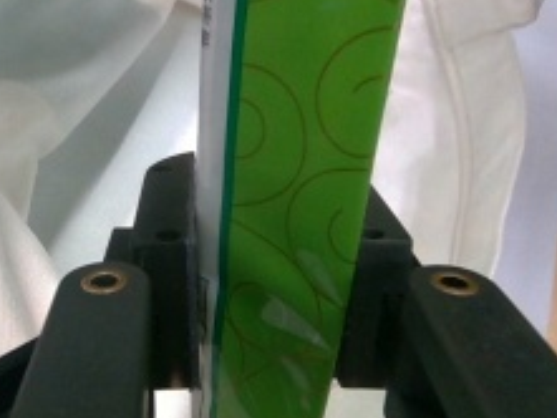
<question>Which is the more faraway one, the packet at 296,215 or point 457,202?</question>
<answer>Point 457,202</answer>
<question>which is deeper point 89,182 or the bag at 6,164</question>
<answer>Point 89,182</answer>
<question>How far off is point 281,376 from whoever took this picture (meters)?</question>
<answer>Approx. 0.087m</answer>
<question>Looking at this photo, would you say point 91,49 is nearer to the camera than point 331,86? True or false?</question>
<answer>False</answer>
